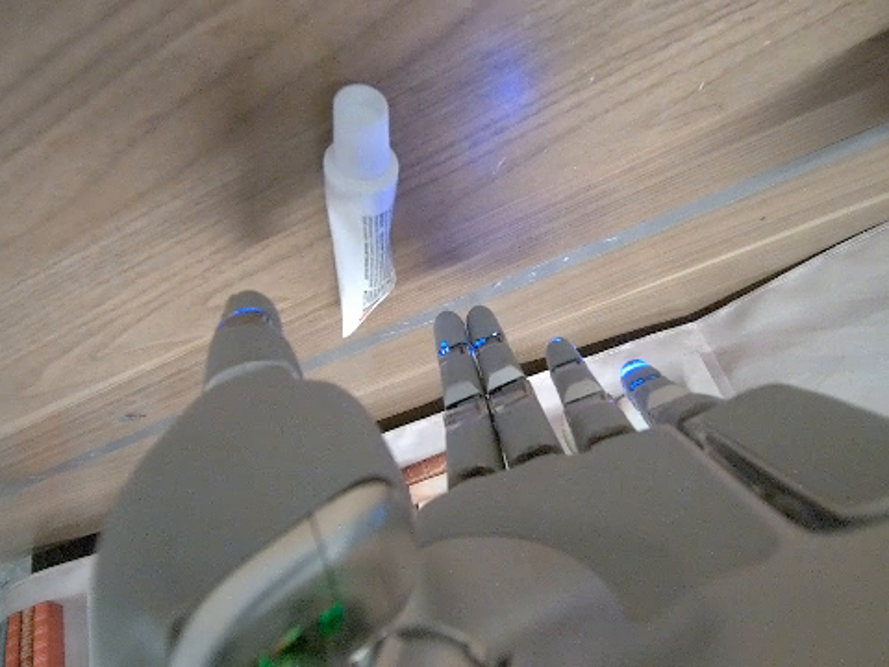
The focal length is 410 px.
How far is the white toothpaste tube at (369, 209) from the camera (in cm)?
14.5
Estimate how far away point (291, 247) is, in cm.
17.9
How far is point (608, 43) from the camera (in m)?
0.133
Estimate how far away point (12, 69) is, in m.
0.099
